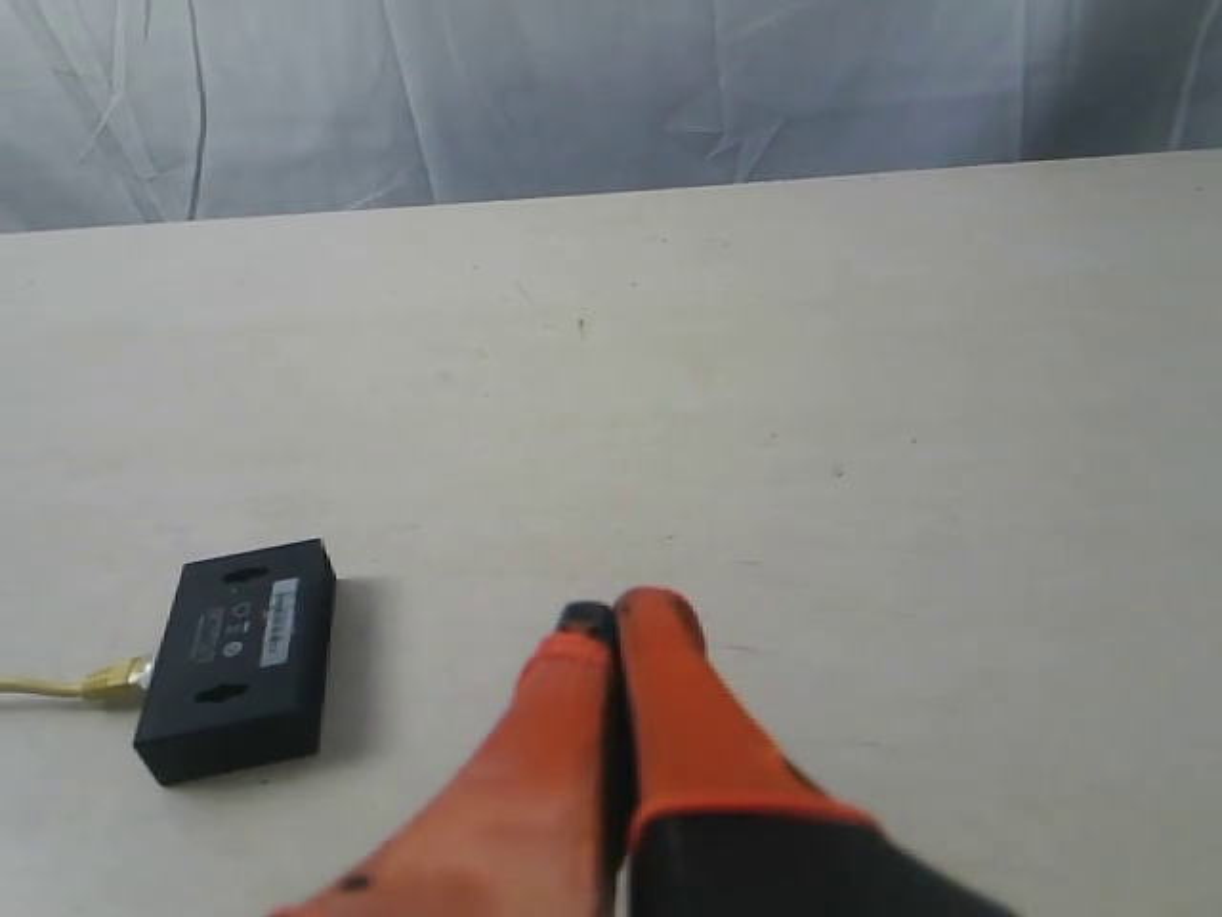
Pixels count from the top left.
* **gripper opening for the box:** 2 inches
* **the box distance from viewpoint:** 13 inches
* **the box longest visible dimension:** 3 inches
